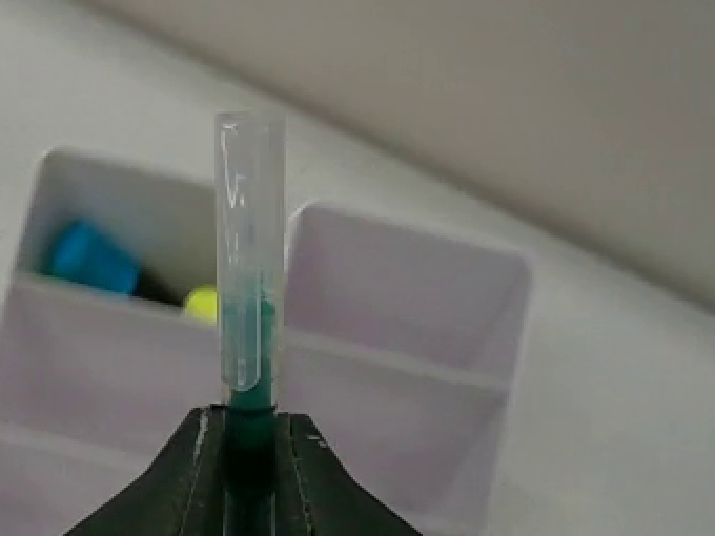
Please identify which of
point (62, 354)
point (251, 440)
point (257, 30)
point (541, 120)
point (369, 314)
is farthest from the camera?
point (257, 30)

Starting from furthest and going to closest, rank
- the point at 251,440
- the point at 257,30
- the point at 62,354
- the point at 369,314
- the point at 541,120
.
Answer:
the point at 257,30 > the point at 541,120 > the point at 369,314 > the point at 62,354 > the point at 251,440

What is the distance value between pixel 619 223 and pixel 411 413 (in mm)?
241

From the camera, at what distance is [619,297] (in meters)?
0.505

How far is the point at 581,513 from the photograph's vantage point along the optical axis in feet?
1.377

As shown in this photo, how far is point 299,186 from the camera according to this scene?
48.8cm

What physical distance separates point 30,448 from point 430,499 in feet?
0.520

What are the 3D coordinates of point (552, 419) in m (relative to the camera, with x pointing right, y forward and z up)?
(0.101, 0.446, -0.080)

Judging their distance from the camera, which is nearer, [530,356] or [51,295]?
[51,295]

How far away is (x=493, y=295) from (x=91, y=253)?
0.159 m

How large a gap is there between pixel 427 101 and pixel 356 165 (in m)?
0.055

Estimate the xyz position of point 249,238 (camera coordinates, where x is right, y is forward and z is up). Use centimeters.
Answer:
(-1.7, 12.9, 0.5)

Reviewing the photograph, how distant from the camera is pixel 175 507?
9.4cm

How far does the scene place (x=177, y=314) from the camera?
0.307m

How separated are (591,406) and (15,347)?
303 millimetres

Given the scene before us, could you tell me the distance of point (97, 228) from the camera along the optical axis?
1.067ft

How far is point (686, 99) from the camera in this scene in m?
0.440

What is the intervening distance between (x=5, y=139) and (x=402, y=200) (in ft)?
0.764

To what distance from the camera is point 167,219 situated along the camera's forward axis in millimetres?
327

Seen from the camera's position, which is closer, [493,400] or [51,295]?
[51,295]

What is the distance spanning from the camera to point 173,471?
0.106 meters

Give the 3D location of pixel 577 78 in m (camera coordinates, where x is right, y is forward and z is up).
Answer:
(0.113, 0.455, 0.098)

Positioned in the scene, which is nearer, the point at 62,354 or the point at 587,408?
the point at 62,354
